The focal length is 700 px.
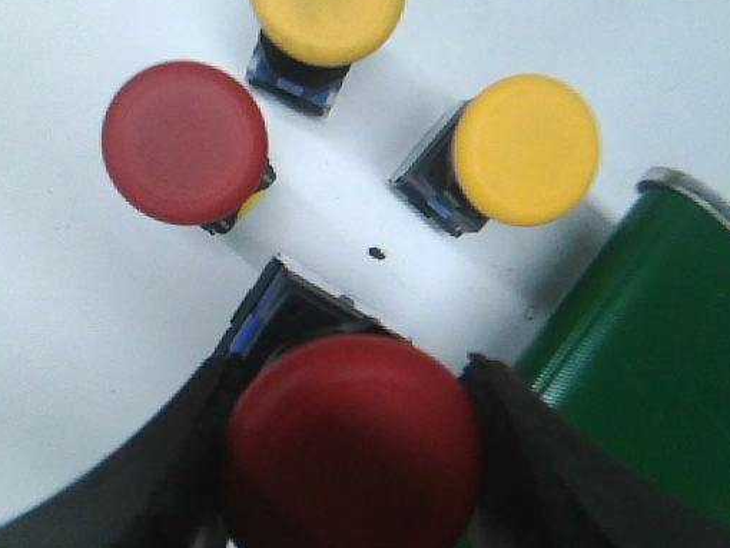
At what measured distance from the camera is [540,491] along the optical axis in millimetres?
89

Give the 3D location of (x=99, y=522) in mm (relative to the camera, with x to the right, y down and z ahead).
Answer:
(-26, 25, 71)

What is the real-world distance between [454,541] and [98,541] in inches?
2.24

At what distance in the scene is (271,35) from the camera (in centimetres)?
16.8

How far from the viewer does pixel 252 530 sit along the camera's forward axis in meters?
0.102

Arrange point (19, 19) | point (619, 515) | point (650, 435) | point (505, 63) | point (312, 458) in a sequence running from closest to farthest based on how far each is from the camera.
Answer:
point (619, 515), point (312, 458), point (650, 435), point (19, 19), point (505, 63)

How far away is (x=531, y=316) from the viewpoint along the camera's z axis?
26.1 centimetres

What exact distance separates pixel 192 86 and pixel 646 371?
139 millimetres

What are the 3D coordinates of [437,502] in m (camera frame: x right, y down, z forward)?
(0.010, 0.033, 0.104)

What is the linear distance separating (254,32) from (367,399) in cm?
17.3

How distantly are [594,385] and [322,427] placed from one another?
11.2cm

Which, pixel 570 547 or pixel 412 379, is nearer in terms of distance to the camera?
pixel 570 547

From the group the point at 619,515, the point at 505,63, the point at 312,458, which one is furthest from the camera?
the point at 505,63

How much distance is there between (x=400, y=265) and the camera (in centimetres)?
25.2

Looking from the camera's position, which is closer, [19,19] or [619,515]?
[619,515]

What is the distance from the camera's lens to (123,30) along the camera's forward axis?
0.230 meters

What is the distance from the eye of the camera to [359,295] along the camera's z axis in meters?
0.250

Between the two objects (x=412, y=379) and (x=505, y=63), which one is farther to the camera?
(x=505, y=63)

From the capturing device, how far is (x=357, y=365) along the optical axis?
10.4 centimetres

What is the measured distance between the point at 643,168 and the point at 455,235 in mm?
84

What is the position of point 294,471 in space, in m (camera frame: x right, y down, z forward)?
(-0.010, 0.028, 0.102)

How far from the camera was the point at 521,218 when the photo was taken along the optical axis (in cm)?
17.9
